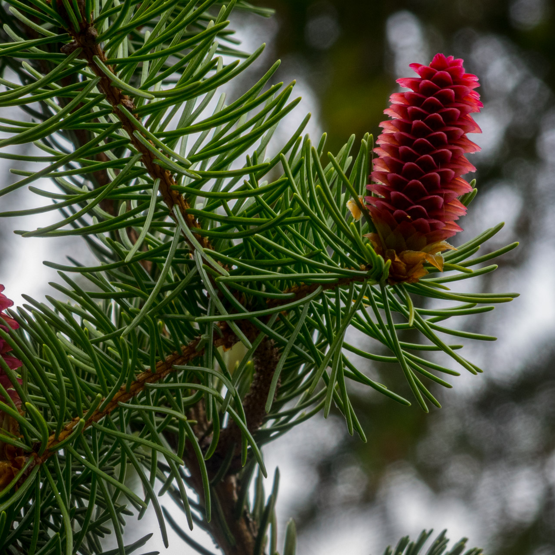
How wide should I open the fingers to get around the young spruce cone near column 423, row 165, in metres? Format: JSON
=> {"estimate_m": 0.02}
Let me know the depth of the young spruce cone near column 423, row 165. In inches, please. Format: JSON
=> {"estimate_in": 6}
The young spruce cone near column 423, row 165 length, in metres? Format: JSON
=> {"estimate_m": 0.04}
